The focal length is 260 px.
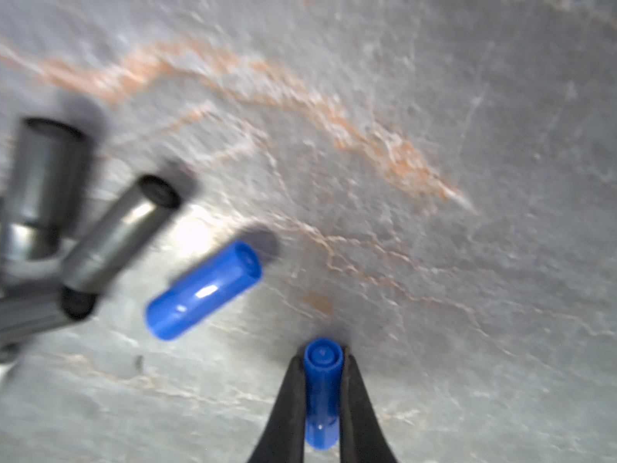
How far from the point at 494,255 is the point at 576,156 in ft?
0.111

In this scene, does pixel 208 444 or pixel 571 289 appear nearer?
pixel 571 289

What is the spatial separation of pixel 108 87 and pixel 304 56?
5.1 centimetres

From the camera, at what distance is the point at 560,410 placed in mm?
103

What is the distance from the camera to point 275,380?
0.331ft

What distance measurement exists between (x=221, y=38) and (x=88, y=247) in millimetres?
62

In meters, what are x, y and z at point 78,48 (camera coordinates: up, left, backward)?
(0.043, 0.057, -0.066)

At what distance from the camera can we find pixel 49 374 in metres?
0.103

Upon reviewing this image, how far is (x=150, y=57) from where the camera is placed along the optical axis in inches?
2.59

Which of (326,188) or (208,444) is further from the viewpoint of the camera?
(208,444)

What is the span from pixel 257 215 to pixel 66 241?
0.059 metres

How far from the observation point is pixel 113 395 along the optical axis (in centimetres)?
10.6

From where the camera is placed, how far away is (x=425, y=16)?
0.060 meters

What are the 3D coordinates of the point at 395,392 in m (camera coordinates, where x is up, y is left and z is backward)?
(-0.059, -0.034, -0.102)

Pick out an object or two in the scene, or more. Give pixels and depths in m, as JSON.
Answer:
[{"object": "loose blue cap", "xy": [204, 290], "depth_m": 0.076}]

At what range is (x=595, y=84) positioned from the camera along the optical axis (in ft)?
0.209

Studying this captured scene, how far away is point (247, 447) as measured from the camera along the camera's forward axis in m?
0.114
